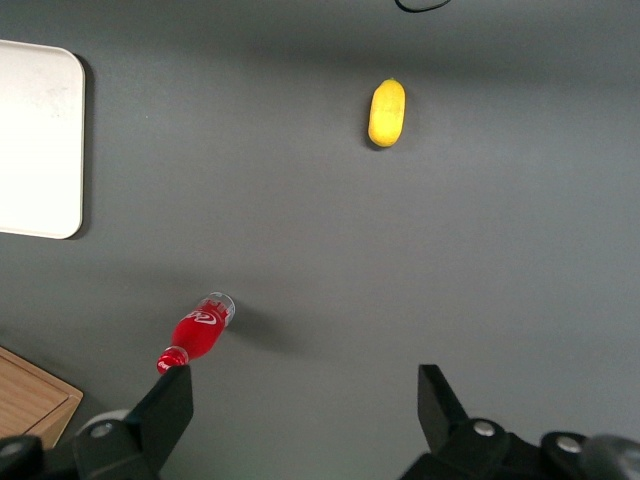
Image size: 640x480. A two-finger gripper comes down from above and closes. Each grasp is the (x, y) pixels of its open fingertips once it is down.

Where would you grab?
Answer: [[362, 111], [407, 117]]

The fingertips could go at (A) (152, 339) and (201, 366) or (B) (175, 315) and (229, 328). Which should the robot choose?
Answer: A

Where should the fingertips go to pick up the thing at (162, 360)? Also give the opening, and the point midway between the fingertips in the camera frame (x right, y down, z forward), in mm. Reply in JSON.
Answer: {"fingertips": [[151, 345], [205, 358]], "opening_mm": 63, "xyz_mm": [-168, 128, 440]}

